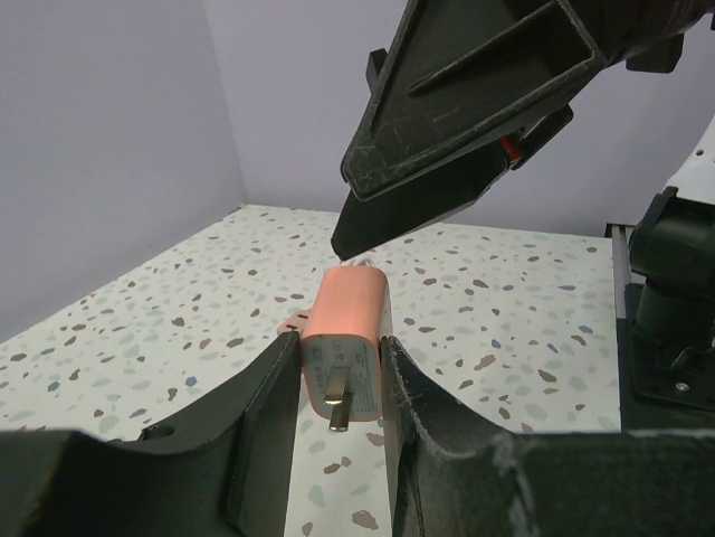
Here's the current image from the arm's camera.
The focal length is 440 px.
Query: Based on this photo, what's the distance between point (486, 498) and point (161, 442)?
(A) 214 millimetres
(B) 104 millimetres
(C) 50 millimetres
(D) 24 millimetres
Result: C
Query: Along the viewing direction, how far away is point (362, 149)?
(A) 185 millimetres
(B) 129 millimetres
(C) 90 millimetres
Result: B
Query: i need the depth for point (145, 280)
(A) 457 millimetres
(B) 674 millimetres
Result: B
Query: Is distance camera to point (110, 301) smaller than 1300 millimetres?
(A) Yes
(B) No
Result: A
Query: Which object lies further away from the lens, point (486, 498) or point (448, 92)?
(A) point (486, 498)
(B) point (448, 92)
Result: B
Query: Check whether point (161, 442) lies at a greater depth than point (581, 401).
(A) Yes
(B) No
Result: B
